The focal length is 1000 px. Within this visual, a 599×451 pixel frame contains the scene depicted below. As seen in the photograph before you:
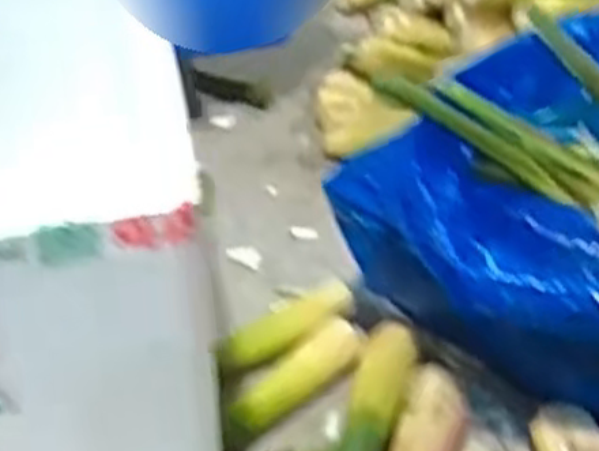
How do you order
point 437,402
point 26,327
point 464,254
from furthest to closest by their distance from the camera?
point 437,402
point 464,254
point 26,327

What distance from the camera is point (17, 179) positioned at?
108.1 cm

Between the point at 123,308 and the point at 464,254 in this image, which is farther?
the point at 464,254

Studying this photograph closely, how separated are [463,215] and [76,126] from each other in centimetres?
43.7

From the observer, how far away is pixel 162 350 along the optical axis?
0.697 meters

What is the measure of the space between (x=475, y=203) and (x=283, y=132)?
1.633 ft

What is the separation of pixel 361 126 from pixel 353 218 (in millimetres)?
344

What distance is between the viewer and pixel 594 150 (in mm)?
854

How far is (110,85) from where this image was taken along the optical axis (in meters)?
1.020

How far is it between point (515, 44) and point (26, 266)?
0.483 meters

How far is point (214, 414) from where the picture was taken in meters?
0.752

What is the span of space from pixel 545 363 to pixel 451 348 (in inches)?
4.84

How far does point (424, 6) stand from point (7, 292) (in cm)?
90.5

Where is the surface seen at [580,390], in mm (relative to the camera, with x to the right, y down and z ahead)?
(259, 152, 920)

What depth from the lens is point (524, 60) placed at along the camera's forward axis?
899mm

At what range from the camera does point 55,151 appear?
106.9 cm

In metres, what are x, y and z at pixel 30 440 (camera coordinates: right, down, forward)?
(-0.199, 0.159, 0.720)

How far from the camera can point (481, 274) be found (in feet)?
2.613

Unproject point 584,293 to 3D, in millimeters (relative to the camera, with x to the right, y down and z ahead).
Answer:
(207, 50, 734)

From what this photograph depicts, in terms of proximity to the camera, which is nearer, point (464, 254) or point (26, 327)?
point (26, 327)

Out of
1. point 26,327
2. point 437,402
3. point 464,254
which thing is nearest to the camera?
point 26,327

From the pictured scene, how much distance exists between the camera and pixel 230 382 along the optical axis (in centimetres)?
94.6
